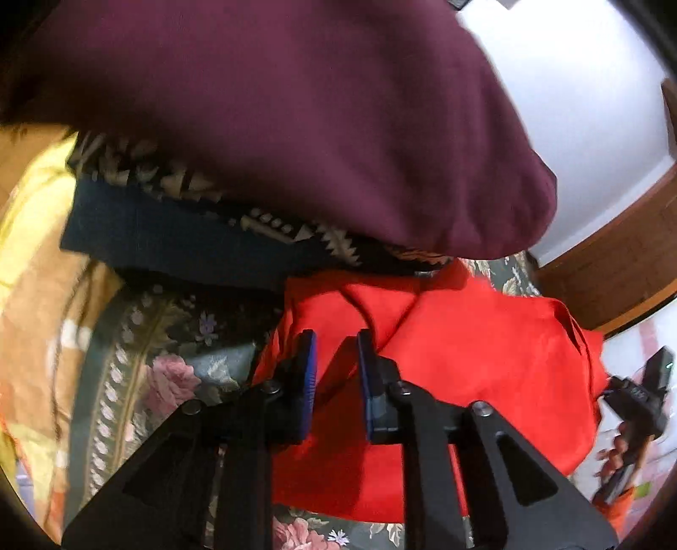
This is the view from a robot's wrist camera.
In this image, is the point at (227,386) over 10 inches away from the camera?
No.

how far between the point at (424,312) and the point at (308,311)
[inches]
2.7 inches.

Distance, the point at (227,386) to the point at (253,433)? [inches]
4.7 inches.

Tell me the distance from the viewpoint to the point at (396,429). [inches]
2.6 inches.

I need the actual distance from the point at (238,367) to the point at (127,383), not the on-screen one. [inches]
3.6 inches.

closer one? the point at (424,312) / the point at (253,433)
The point at (253,433).

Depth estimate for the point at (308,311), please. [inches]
5.1 inches.

